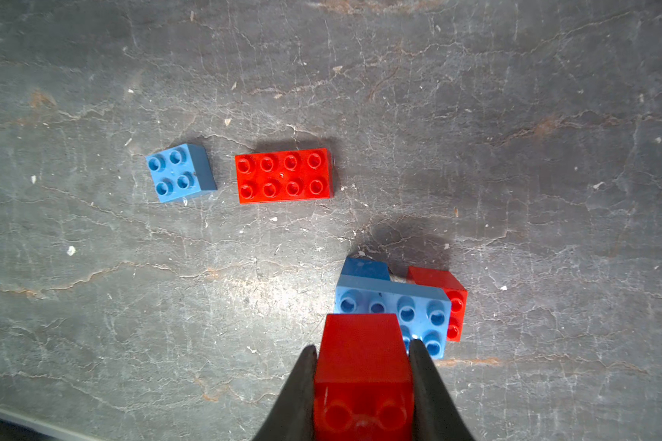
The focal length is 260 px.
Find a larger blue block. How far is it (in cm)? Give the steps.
Position in the image: (358, 267)
Opposite edges: (343, 265), (388, 271)
Span in the image = √((388 - 343)² + (271 - 265)²) = 45 px
True span ≈ 3.2 cm
Distance = focal length × true span / span in the image = 260 × 3.2 / 45 = 18.5 cm
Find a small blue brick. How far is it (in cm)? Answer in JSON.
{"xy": [179, 167], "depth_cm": 17.8}
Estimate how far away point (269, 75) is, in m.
0.19
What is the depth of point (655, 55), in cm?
17.3
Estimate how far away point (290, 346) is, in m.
0.21
